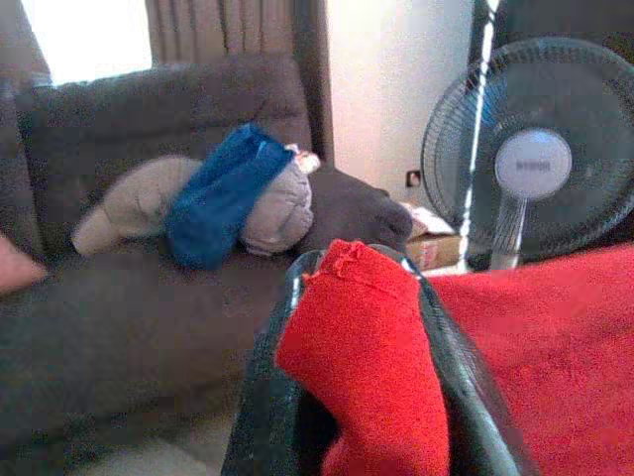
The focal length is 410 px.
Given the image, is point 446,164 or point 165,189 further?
point 165,189

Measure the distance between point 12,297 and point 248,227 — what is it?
1.755 ft

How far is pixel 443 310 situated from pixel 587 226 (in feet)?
2.316

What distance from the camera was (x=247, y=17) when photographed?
50.94 inches

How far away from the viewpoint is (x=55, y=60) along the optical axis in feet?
3.958

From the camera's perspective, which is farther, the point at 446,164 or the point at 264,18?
the point at 264,18

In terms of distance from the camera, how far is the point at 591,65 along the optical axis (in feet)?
1.924

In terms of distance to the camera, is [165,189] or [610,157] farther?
[165,189]

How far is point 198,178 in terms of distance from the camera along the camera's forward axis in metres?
0.956

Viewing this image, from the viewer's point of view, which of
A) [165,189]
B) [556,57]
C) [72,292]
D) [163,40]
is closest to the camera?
[556,57]

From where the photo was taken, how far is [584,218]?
2.114ft

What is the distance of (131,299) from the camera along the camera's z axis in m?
0.847

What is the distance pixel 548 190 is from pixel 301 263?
610 mm

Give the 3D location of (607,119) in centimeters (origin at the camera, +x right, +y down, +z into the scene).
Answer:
(43.1, -18.0, 59.8)

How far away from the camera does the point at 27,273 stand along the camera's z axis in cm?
93.6

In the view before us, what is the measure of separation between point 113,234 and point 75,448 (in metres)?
0.503

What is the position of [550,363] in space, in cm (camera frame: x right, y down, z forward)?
(5.7, 3.1, 9.9)

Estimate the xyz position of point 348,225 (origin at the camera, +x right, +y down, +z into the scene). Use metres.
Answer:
(0.061, -0.030, 0.906)

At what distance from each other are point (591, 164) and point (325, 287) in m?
0.715

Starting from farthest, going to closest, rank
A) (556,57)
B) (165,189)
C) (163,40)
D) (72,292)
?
1. (163,40)
2. (165,189)
3. (72,292)
4. (556,57)

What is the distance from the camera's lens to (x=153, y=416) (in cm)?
89.6

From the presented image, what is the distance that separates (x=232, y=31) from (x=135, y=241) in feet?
2.465

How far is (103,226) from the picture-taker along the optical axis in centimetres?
104.5
